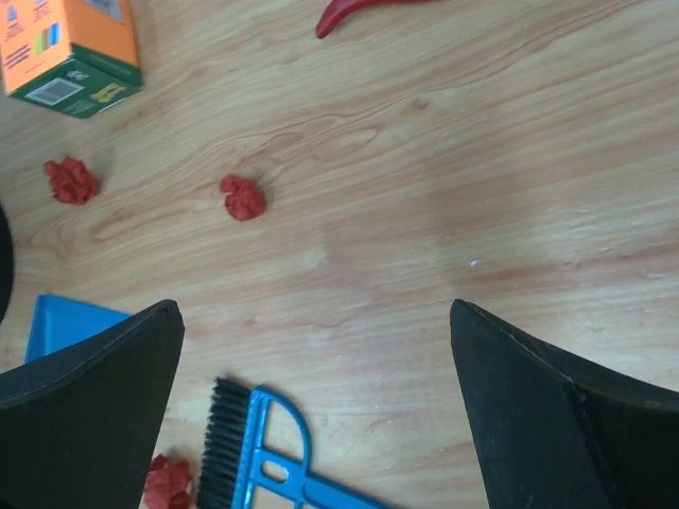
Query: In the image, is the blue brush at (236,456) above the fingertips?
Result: No.
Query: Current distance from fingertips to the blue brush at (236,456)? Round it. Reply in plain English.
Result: Measured at the fingertips, my distance to the blue brush at (236,456) is 9 inches.
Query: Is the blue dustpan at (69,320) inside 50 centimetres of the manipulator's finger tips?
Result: yes
